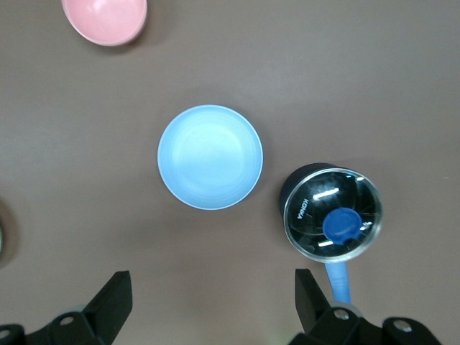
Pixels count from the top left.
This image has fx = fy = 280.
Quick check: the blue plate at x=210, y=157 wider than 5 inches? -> yes
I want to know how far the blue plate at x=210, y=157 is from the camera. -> about 21.9 inches
